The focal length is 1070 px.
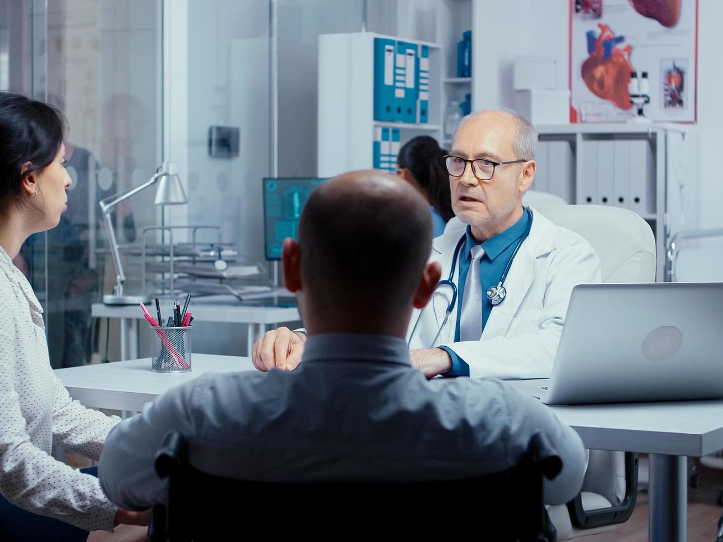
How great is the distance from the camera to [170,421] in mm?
1001

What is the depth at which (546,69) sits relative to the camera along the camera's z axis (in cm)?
553

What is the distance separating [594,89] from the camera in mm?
5946

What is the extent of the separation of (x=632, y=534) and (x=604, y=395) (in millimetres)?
1933

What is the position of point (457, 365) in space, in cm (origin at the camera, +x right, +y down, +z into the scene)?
(17, 16, 187)

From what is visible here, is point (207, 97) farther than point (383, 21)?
No

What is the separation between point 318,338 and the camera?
1.01 metres

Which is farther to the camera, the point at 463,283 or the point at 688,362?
the point at 463,283

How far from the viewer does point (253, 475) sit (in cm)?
97

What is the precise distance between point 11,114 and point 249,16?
370 centimetres

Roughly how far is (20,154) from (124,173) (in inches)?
108

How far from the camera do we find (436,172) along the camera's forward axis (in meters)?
3.79

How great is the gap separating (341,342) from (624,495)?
0.95 m

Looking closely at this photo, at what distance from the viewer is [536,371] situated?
1937mm

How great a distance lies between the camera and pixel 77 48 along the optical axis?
4.18 m

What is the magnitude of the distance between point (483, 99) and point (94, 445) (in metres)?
4.13

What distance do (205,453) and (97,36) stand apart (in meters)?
3.61

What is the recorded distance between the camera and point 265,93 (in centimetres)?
545

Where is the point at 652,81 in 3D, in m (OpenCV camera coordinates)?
(1.57, -1.03, 5.79)

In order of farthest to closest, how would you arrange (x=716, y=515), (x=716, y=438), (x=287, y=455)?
(x=716, y=515), (x=716, y=438), (x=287, y=455)

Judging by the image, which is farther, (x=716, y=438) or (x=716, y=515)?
(x=716, y=515)

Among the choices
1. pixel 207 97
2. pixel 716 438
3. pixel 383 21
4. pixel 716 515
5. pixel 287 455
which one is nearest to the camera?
pixel 287 455

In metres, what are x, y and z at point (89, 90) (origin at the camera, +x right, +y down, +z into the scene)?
(-1.08, -0.72, 4.25)
